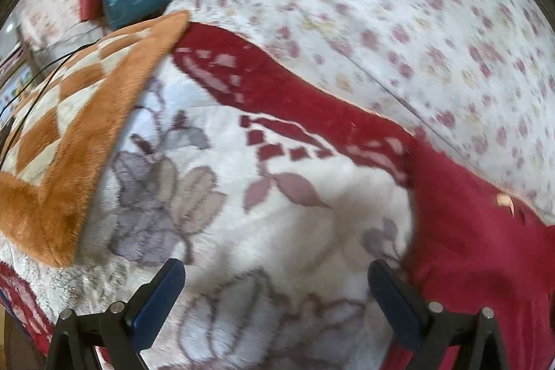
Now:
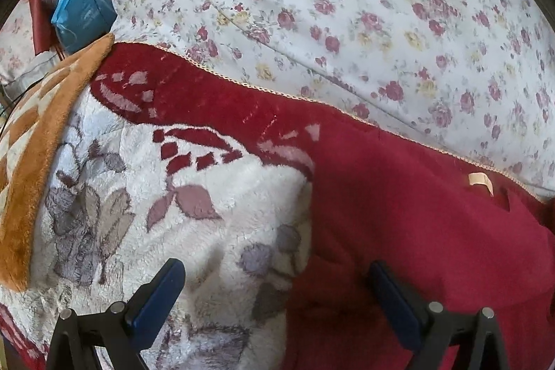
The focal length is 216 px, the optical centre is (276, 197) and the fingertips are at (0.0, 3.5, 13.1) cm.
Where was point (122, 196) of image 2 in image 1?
[207, 174]
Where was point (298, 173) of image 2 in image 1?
[390, 178]
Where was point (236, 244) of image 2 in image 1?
[345, 233]
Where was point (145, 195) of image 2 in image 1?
[235, 177]
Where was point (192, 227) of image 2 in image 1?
[300, 212]
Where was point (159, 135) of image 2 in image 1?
[246, 120]
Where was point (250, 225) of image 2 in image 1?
[356, 217]
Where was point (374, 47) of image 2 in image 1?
[437, 79]
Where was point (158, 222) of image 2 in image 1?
[257, 204]
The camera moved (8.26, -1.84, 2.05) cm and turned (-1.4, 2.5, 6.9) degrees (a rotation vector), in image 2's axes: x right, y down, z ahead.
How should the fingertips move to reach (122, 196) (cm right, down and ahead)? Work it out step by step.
In image 1: (207, 174)
Lens distortion: too large to triangulate
Depth ≈ 19.0 cm
Right of the camera ≈ -16.6 cm
Down from the camera ≈ -0.1 cm
Offset = (right, down, depth) - fingertips = (-16.6, -0.1, 19.0) - (0.0, 3.5, 13.1) = (-16.6, -3.6, 5.9) cm
Is that point where the fingertips would close? no
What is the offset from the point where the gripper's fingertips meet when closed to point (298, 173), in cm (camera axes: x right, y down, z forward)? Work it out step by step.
In image 1: (390, 178)
Lens distortion: too large to triangulate
Depth ≈ 17.7 cm
Right of the camera = (x - centre x) · depth / focal length = (298 - 276) · 17.7 / 216 = 1.8 cm
Down from the camera = (y - centre y) · depth / focal length = (173 - 197) · 17.7 / 216 = -2.0 cm
Offset = (right, down, depth) - fingertips = (1.8, -2.0, 17.7) - (0.0, 3.5, 13.1) = (1.8, -5.5, 4.6) cm
Is that point where the fingertips would close? no
